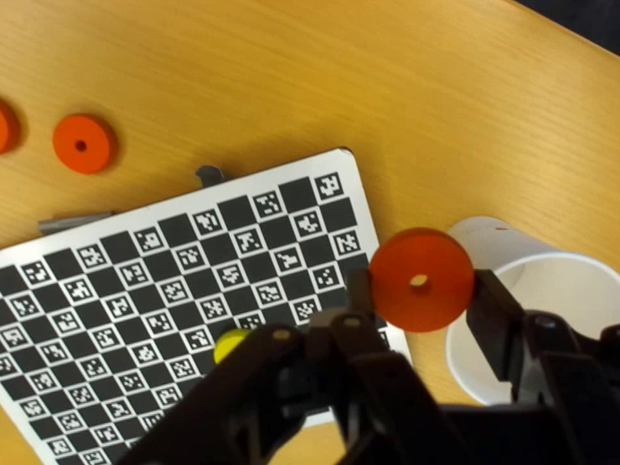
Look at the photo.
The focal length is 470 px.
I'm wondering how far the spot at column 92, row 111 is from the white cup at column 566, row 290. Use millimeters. About 308 millimeters
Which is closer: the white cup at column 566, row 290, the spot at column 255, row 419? The spot at column 255, row 419
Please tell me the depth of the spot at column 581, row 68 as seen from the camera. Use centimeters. About 27.8 centimeters
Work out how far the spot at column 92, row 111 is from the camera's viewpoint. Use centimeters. About 30.4 centimeters
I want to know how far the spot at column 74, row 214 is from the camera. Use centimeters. About 32.6 centimeters
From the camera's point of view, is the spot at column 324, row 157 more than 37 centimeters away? No
